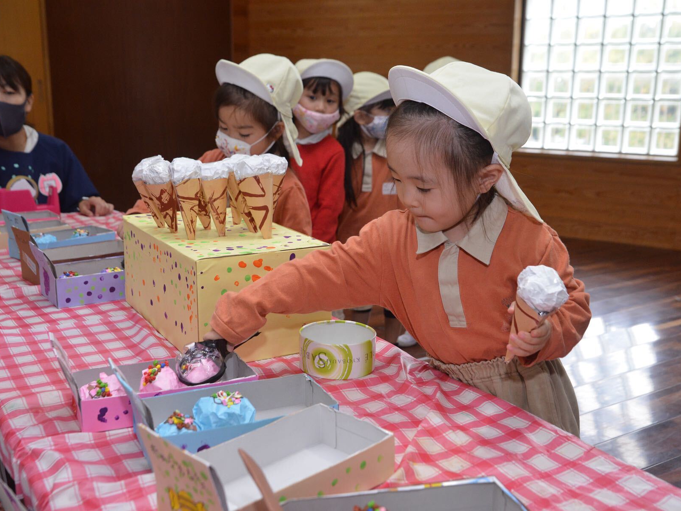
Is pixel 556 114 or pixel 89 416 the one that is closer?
pixel 89 416

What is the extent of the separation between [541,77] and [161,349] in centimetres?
498

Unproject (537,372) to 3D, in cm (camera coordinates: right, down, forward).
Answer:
(37, 22, 121)

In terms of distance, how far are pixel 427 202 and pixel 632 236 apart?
14.9 ft

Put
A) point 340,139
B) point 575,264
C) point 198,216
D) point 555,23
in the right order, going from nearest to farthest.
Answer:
1. point 198,216
2. point 340,139
3. point 575,264
4. point 555,23

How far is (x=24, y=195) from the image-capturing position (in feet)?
7.79

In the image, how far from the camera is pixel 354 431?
90cm

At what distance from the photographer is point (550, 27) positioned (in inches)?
210

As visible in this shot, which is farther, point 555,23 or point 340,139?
point 555,23

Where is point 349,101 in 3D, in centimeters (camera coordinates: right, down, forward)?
(4, -69, 289)

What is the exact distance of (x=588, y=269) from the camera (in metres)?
4.38

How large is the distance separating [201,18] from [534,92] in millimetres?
3006

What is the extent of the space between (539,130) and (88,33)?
3805mm

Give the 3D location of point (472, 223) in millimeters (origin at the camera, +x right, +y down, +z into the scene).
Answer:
(236, -57, 1162)

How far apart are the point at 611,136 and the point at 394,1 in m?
2.14

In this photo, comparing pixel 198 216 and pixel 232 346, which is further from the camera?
pixel 198 216

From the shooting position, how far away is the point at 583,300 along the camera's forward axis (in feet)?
3.55

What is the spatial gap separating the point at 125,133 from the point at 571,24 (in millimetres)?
3777

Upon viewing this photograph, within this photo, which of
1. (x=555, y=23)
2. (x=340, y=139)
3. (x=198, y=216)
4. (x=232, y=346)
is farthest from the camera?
(x=555, y=23)

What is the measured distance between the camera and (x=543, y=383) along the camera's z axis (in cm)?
121

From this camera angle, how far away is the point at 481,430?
3.31 ft

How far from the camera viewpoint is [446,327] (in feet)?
3.97

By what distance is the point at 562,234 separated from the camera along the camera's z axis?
17.9ft
